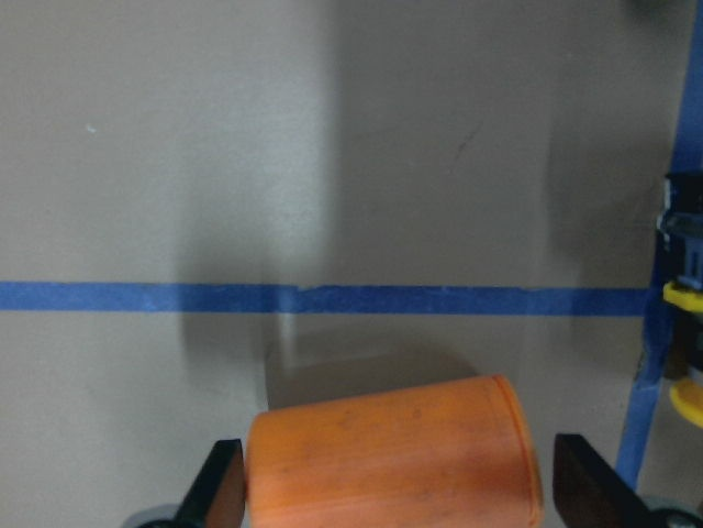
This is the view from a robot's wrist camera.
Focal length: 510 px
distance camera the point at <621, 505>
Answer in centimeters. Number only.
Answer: 11.0
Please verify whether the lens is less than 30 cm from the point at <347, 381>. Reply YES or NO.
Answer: YES
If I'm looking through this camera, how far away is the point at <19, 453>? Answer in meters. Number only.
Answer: 0.181
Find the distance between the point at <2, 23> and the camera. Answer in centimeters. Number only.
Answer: 14.3
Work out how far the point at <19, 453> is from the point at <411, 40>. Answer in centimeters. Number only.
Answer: 19.3
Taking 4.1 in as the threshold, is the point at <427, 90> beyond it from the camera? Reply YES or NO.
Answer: YES
